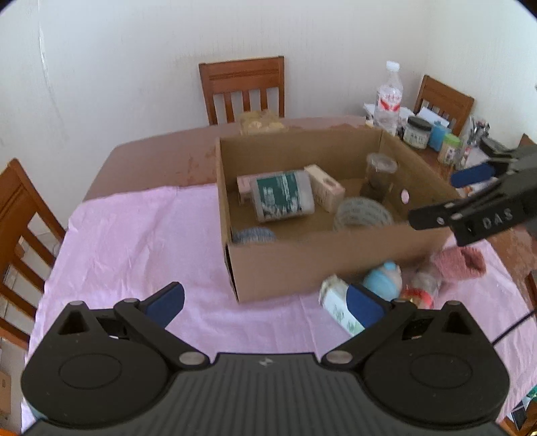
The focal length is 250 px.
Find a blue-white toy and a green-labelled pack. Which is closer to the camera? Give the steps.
Blue-white toy: at (384, 280), depth ≈ 24.0 cm
Green-labelled pack: at (282, 196), depth ≈ 33.7 cm
Comparison: 24.0 < 33.7
Closer to the camera: blue-white toy
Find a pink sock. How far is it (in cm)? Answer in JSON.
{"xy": [460, 262], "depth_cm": 21.4}
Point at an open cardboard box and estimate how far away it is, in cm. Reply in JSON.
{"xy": [302, 265], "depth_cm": 22.9}
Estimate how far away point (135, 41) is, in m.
0.748
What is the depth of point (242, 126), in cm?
50.8
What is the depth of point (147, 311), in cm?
9.4
